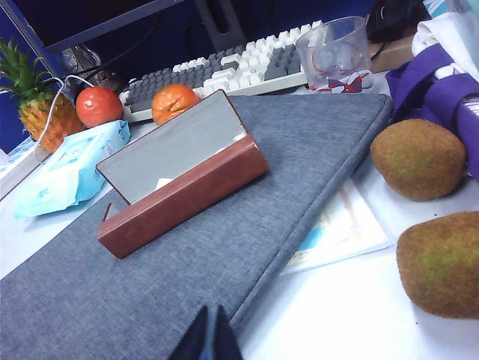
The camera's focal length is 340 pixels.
Question: how far do I still have to push forward to be even with the case at (179, 199)
Answer: 17.9 centimetres.

Question: Should the TCP slide left or right to align with the case at (179, 199)?
Answer: Left.

Question: Work out how far the gripper fingertips are from the cup at (333, 56).
Answer: 34.5 centimetres.

